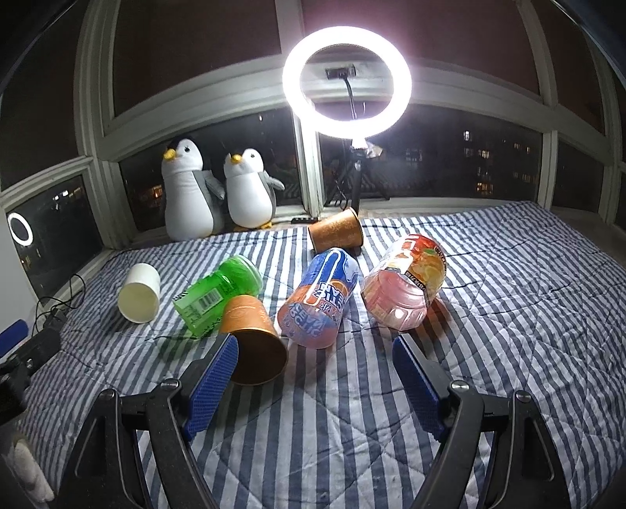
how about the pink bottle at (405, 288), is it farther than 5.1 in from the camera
Yep.
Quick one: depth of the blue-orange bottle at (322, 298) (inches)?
Approx. 9.8 in.
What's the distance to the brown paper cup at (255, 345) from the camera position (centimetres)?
Approx. 22.7 cm.
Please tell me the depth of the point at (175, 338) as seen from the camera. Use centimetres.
Approx. 29.5 cm.
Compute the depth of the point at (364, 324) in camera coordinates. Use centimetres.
Approx. 28.8 cm.
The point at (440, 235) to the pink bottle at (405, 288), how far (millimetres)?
Approx. 305 mm.
